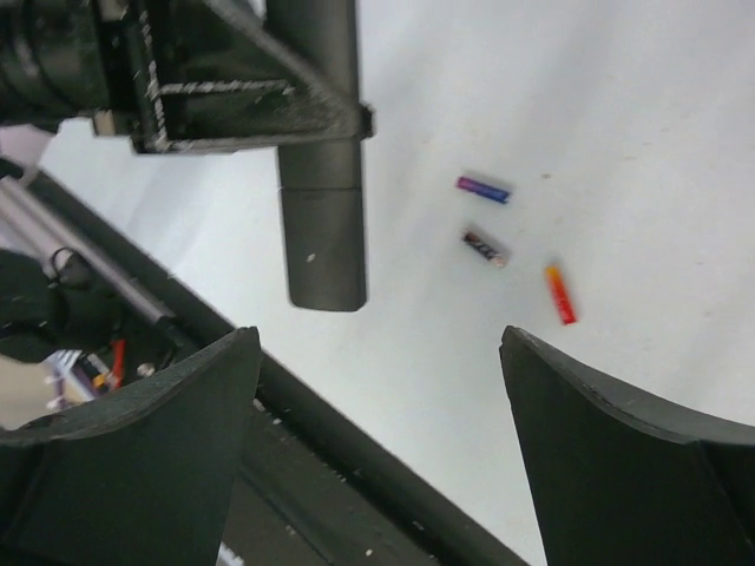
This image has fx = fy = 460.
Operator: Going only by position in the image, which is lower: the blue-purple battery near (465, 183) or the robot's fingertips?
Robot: The robot's fingertips.
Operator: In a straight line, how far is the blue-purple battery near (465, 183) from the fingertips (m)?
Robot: 0.246 metres.
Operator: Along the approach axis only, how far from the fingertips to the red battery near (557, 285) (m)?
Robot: 0.126 metres.
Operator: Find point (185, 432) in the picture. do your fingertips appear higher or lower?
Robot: Higher.
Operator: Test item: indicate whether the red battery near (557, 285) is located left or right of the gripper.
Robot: Right.
